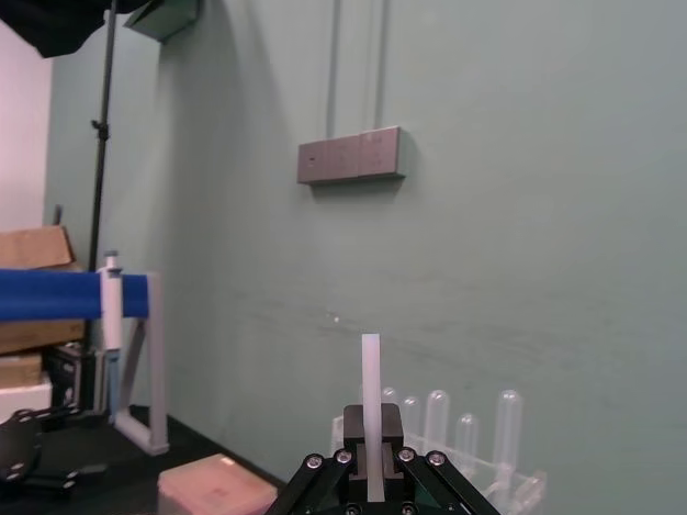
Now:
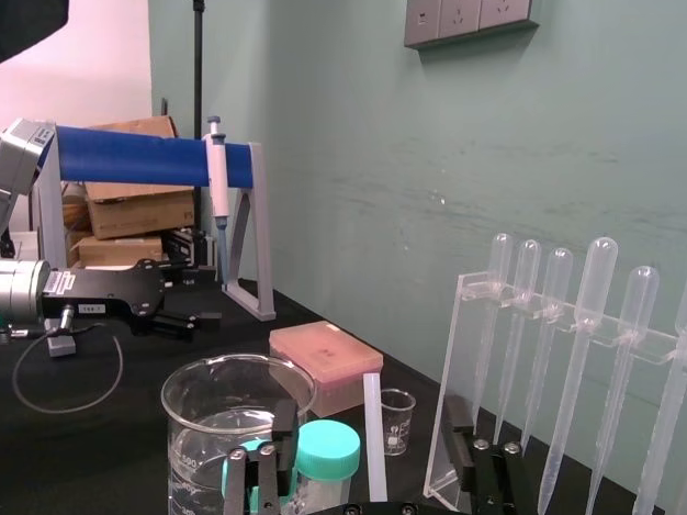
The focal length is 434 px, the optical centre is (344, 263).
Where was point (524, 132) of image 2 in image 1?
[400, 261]
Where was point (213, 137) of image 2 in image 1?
[109, 271]
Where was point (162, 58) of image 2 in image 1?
[59, 168]
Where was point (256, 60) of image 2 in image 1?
[159, 180]
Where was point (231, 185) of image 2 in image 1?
[125, 315]
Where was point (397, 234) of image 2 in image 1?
[296, 350]
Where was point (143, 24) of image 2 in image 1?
[40, 134]
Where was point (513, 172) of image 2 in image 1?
[394, 295]
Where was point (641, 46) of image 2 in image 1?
[479, 201]
